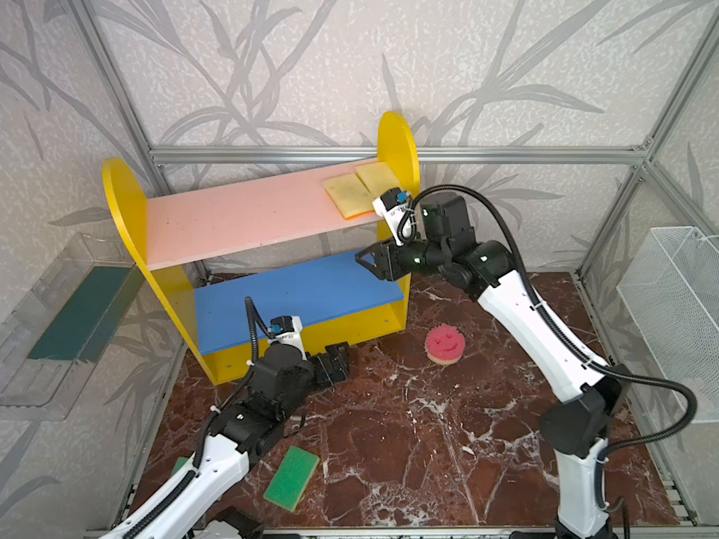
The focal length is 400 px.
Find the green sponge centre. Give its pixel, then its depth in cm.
(285, 488), 81.9 cm
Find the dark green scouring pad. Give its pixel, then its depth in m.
(96, 314), 0.652 m
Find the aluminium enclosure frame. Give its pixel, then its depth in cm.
(218, 155), 95.4 cm
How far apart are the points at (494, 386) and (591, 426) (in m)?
0.483
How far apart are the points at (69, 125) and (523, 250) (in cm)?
115.2
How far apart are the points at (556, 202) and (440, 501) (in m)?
0.831
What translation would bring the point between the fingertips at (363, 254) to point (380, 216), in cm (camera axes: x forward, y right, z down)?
-7.9, 3.2, -5.4
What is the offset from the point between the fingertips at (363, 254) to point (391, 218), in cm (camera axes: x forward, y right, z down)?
-8.5, 5.0, -5.0
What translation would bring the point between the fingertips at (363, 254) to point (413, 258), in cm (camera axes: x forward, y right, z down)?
-10.0, 8.7, 2.0
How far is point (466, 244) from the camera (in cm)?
60.7
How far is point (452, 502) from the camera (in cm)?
81.6
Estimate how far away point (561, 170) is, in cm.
103.3
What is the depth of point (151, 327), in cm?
101.0
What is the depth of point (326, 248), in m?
1.213
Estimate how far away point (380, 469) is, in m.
0.862
